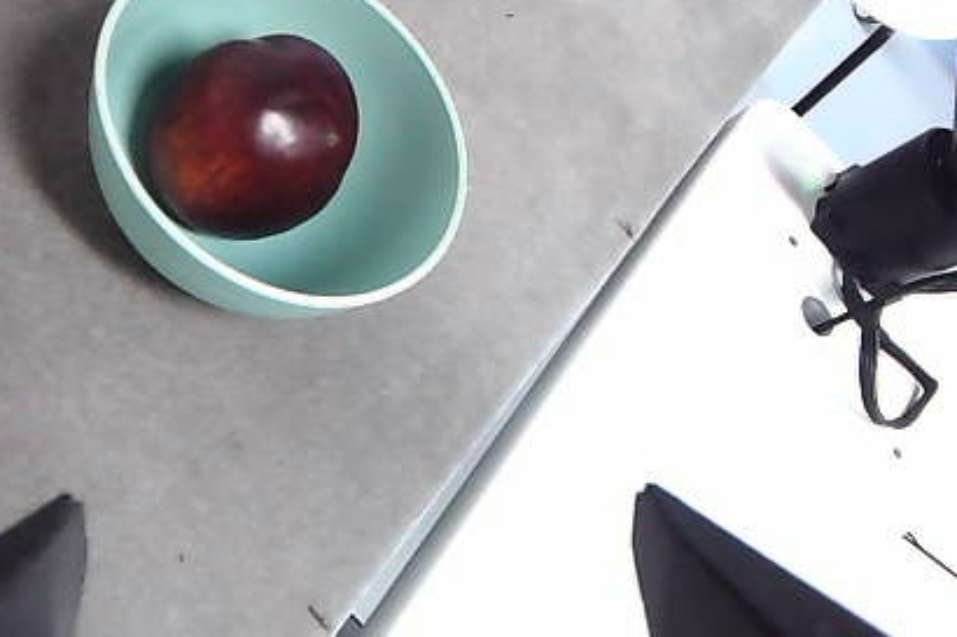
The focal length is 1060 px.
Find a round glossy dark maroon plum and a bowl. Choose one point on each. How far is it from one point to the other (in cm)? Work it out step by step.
Round glossy dark maroon plum: at (255, 124), depth ≈ 30.4 cm
Bowl: at (383, 229), depth ≈ 34.5 cm
Offset across the image ≈ 4.7 cm
Depth offset = 34.5 − 30.4 = 4.1 cm
Total distance = √(offset across the image² + depth offset²) = √(4.7² + 4.1²) = 6.2 cm
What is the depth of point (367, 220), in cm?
35.0
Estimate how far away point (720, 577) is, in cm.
9.7
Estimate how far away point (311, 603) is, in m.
0.317
